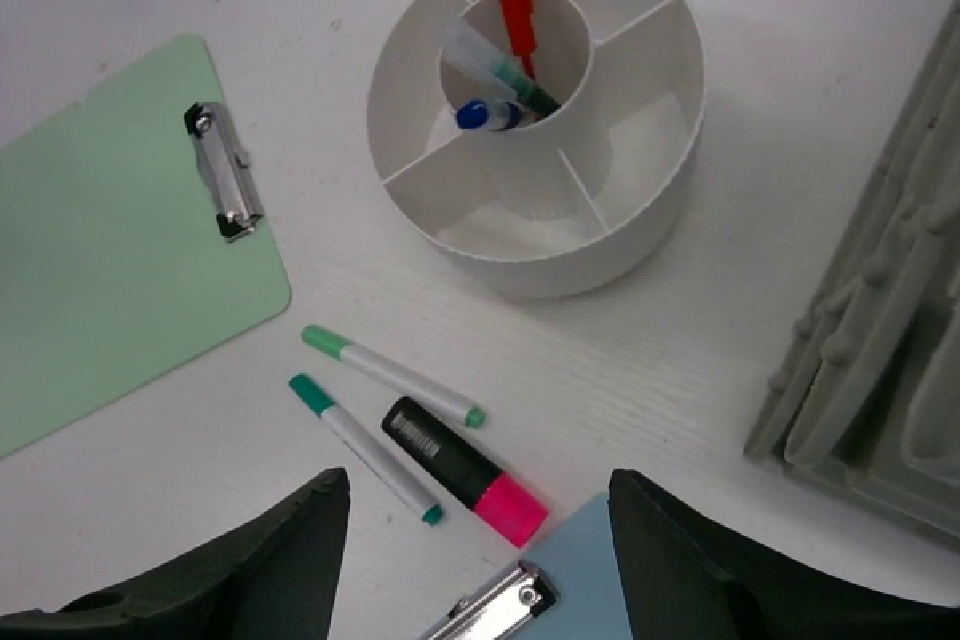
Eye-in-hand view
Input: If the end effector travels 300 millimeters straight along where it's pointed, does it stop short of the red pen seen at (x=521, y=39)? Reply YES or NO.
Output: NO
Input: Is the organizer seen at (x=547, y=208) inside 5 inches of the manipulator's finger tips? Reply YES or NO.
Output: NO
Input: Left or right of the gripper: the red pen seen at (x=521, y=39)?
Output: right
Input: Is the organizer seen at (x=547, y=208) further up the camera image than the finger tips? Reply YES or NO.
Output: YES
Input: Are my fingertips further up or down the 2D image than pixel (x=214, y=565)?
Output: up
